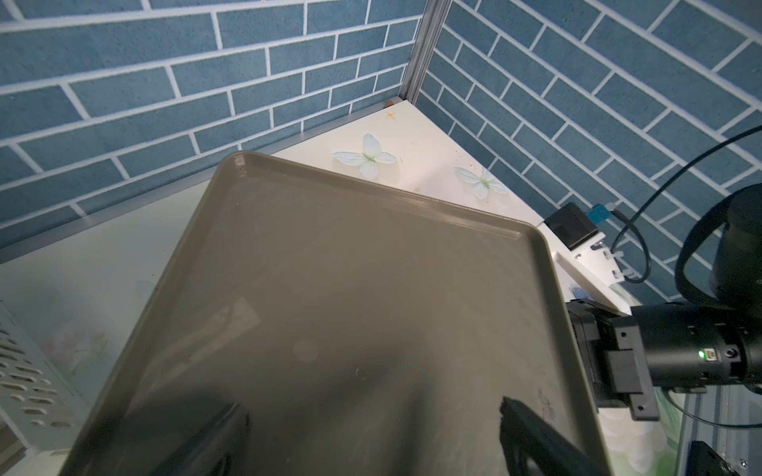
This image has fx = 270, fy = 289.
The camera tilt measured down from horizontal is 55°.
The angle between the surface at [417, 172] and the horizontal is 0°.
